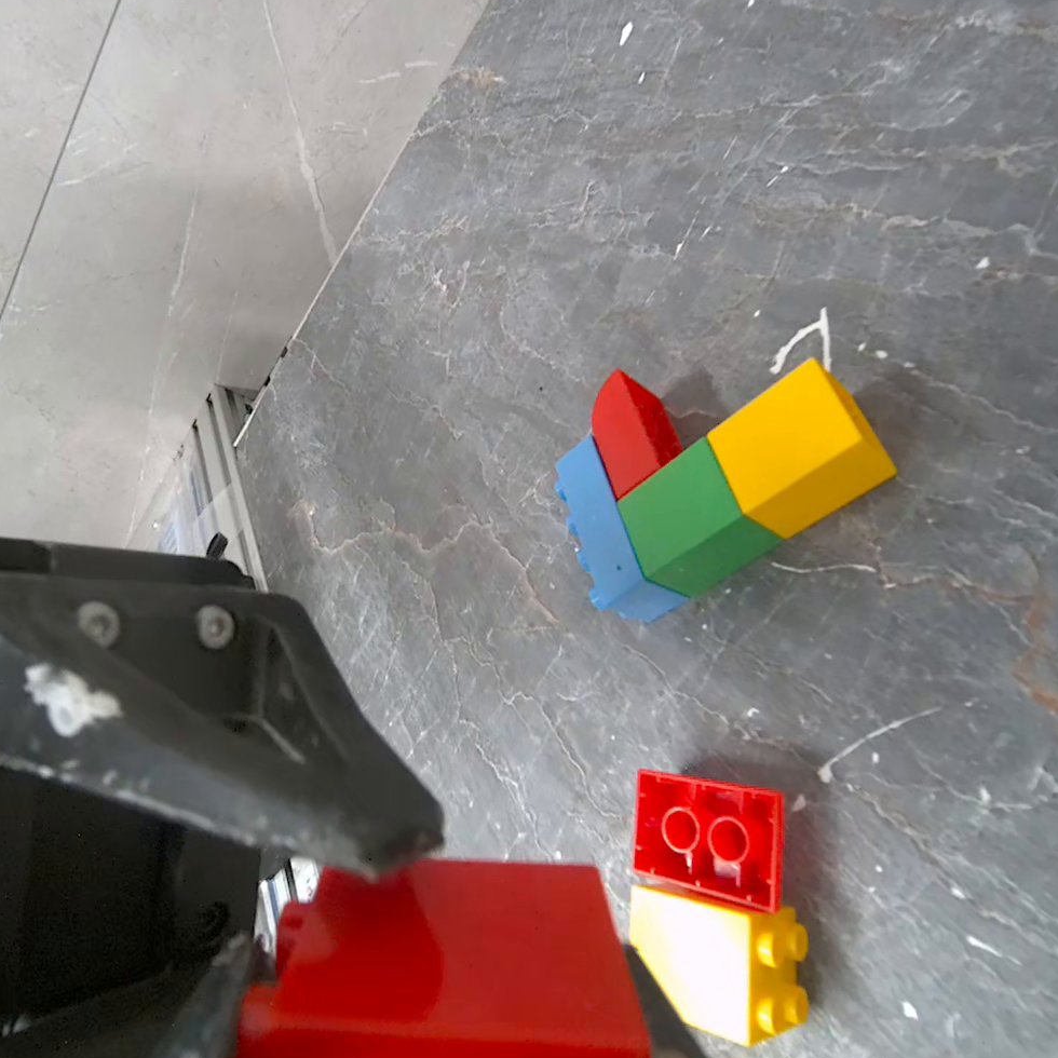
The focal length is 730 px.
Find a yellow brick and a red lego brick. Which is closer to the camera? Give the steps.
Yellow brick: at (726, 966), depth ≈ 20.6 cm
Red lego brick: at (444, 1016), depth ≈ 7.8 cm
Comparison: 7.8 < 20.6
Closer: red lego brick
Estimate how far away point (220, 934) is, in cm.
15.3
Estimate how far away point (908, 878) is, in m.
0.204
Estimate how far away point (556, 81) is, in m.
0.394
